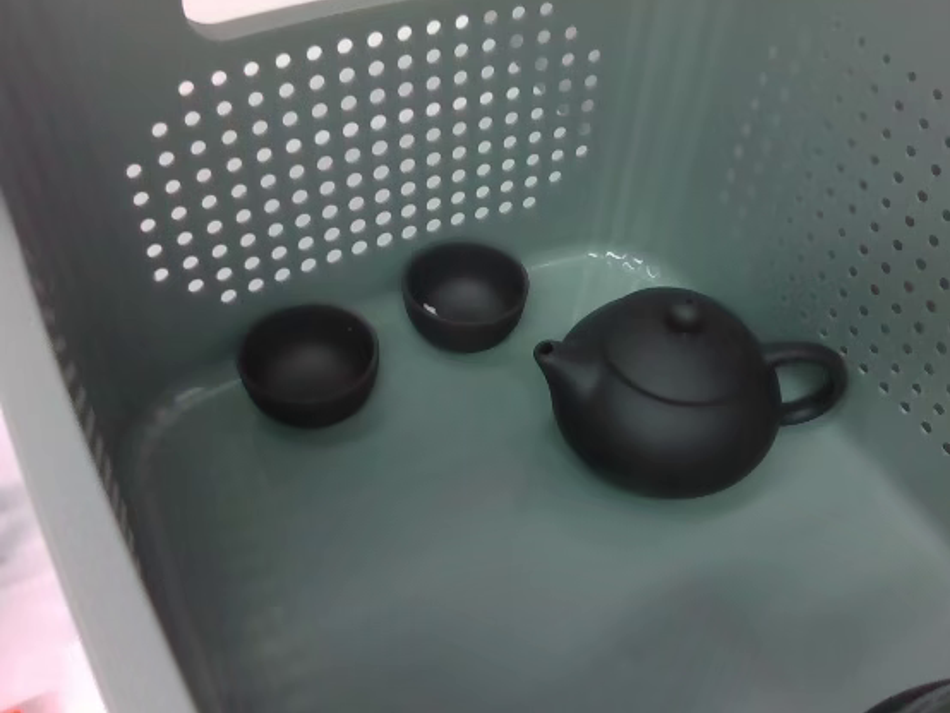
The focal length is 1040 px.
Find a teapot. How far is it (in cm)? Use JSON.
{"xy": [676, 412], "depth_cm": 34.8}
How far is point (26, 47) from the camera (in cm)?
25.7
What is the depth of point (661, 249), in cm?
44.7
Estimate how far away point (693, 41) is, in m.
0.379
